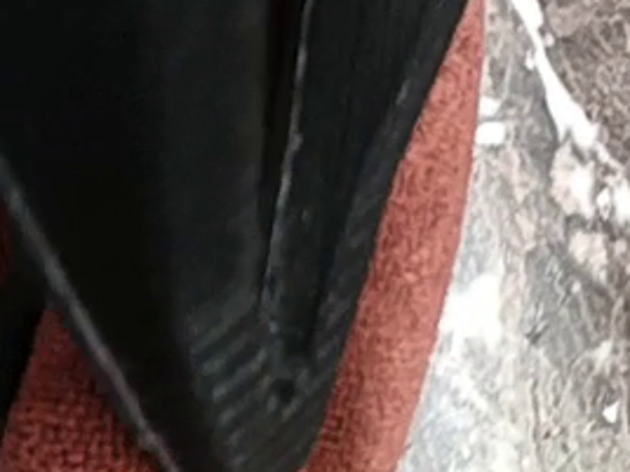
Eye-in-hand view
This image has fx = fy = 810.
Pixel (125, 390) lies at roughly 6.2 centimeters from the camera.
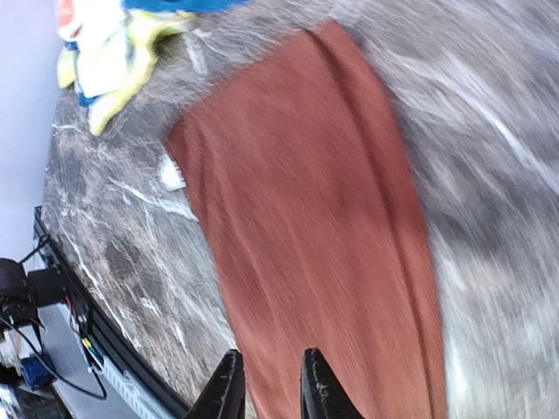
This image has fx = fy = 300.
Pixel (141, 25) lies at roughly 24.5 centimeters from the camera.
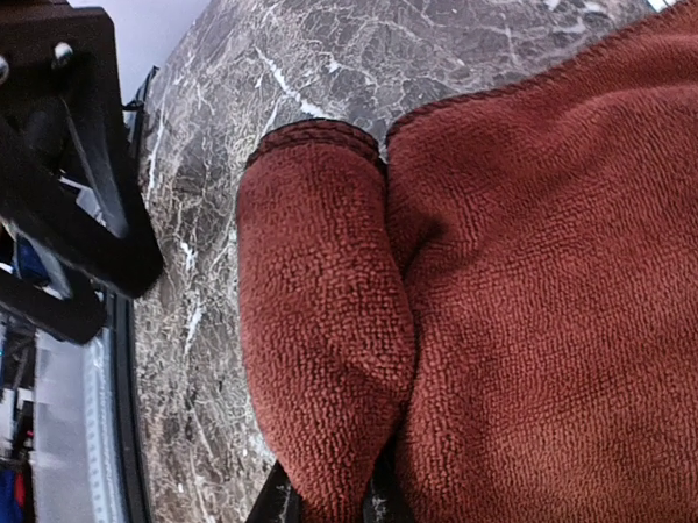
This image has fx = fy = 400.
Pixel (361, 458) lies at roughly 7.2 centimeters from the camera.
